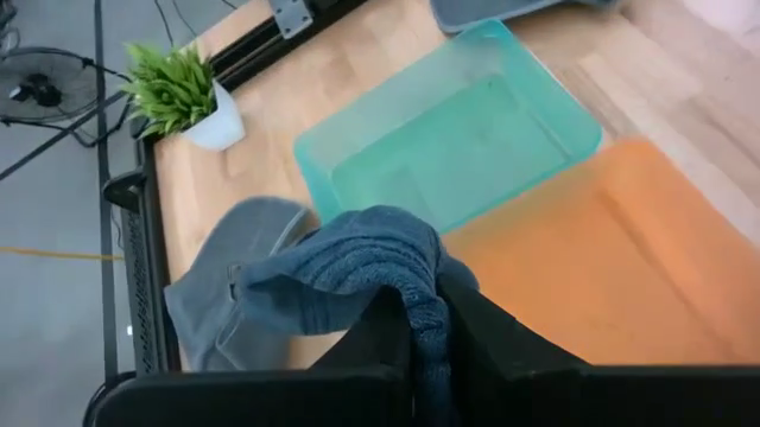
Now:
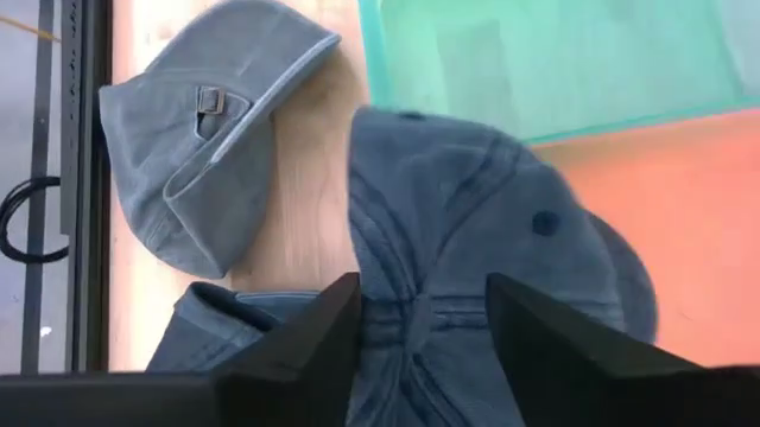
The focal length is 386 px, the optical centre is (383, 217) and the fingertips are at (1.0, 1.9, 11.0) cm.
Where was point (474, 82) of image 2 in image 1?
[400, 201]
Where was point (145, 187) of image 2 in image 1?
[204, 347]
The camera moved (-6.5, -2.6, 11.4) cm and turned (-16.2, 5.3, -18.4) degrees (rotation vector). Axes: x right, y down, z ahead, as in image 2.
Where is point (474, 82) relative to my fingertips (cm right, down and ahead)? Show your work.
Match in image 1: (400, 201)
Lens distortion: small
Without the rotation = (400, 201) rotated by (16.2, -5.3, 18.4) degrees = (387, 90)
Disparity in x = 387 − 474 = -87 px
Pixels from centre = 387 − 383 = 4 px
Depth = (focal length × move right − pixels from centre × move ahead) / disparity = (386 × (-6.5) − 4 × 11.4) / (-87) = (-2509 − 45.6) / (-87) = -2554.6 / (-87) = 29.4 cm
Right of the camera = (x − centre x) × depth / focal length = (474 − 383) × 29.4 / 386 = 6.9 cm
Down from the camera = (y − centre y) × depth / focal length = (82 − 217) × 29.4 / 386 = -10.3 cm
Offset = (right, down, depth) − fingertips = (6.9, -10.3, 29.4) − (1.0, 1.9, 11.0) = (5.9, -12.2, 18.4) cm
Between the fingers? no
